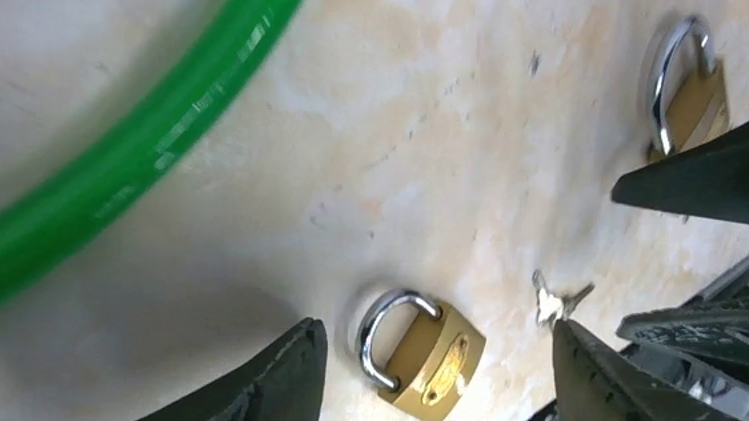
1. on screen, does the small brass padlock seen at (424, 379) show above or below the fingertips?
below
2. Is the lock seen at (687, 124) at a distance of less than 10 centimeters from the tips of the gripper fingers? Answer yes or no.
no
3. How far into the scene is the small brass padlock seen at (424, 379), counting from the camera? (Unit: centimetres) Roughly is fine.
18
